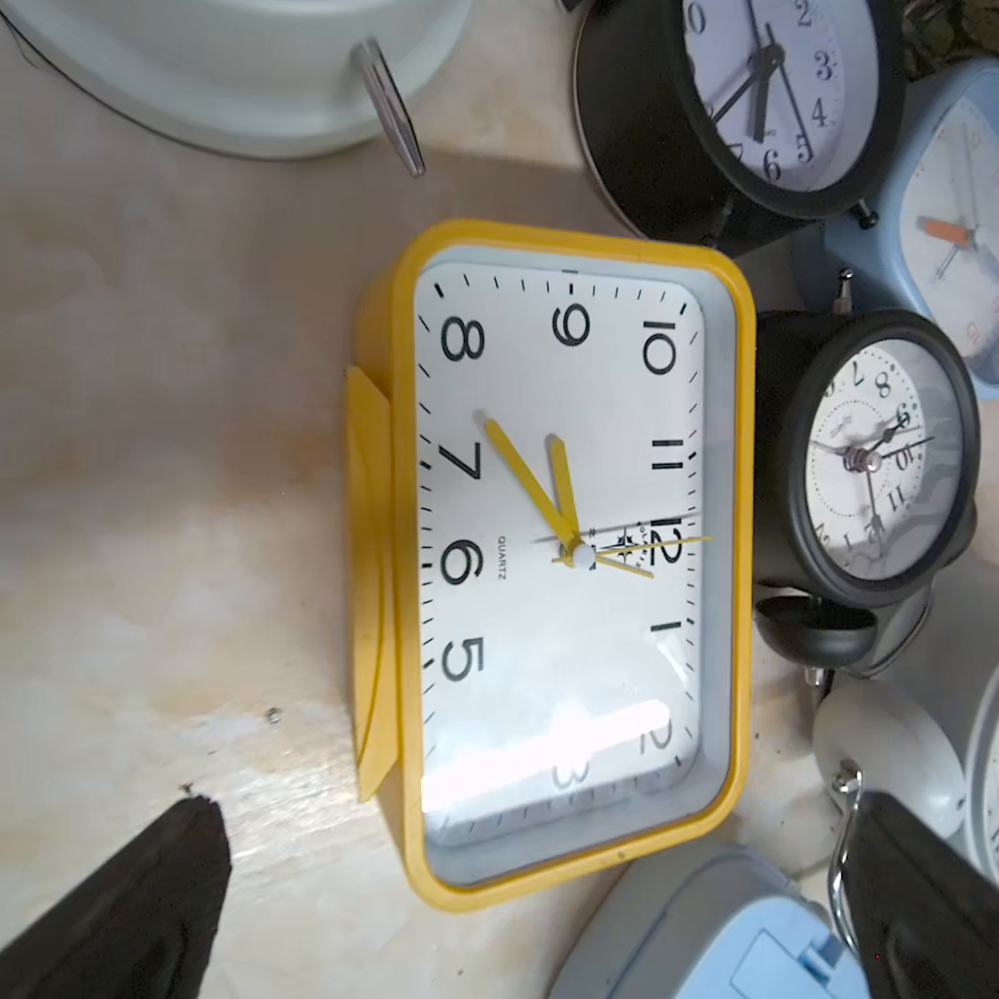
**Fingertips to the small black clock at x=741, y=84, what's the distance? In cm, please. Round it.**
approximately 17cm

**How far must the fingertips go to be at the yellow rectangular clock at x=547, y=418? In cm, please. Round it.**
approximately 8cm

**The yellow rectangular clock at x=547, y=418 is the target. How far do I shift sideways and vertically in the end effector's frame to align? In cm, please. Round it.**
1cm to the right / 3cm up

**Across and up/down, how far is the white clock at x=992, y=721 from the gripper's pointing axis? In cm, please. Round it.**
14cm to the right / 7cm down

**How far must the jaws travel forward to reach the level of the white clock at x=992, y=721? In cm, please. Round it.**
approximately 8cm

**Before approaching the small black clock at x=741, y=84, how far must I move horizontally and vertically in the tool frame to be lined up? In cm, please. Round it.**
6cm to the right / 10cm up

